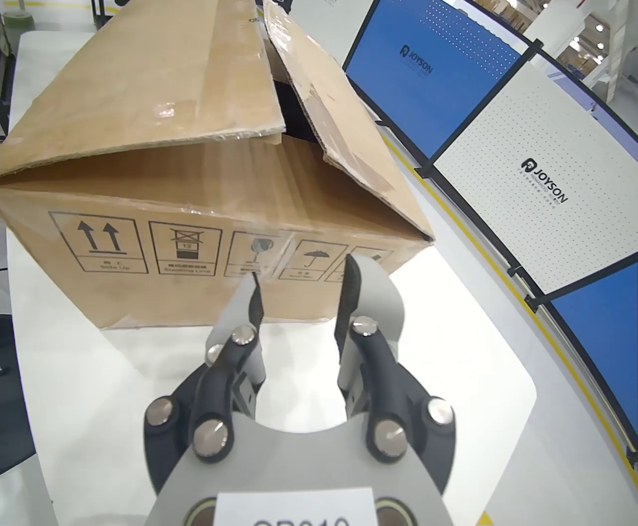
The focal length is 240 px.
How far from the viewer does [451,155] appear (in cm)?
206.5

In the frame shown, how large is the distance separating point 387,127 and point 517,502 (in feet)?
9.590

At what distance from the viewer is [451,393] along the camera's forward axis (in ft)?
1.031

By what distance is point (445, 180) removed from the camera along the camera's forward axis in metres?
2.163

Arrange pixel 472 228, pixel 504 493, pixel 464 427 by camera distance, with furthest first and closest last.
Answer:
pixel 472 228, pixel 504 493, pixel 464 427

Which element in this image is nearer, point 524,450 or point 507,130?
point 524,450

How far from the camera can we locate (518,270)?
74.70 inches

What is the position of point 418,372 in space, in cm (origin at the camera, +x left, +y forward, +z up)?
(-14.3, 30.9, -13.6)

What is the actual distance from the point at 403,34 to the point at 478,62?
78.5cm

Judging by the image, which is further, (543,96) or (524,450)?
(543,96)

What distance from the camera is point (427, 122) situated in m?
2.138

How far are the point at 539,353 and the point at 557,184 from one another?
3.951ft

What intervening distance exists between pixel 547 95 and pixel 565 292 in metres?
1.432

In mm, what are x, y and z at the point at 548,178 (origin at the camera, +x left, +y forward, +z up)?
(-1753, 1592, 655)

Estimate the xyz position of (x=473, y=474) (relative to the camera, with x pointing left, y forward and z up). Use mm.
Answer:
(-198, 269, -243)

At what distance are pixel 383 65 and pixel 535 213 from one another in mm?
1979

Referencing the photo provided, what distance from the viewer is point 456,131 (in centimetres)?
197.6

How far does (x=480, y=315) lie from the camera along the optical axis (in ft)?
1.381

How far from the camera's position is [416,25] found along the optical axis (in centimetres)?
192.1

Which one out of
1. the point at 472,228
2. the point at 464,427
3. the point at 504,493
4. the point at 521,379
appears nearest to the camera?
the point at 464,427

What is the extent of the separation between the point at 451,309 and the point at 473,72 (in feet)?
7.828

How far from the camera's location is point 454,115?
1950 mm

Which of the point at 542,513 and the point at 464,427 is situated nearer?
the point at 464,427
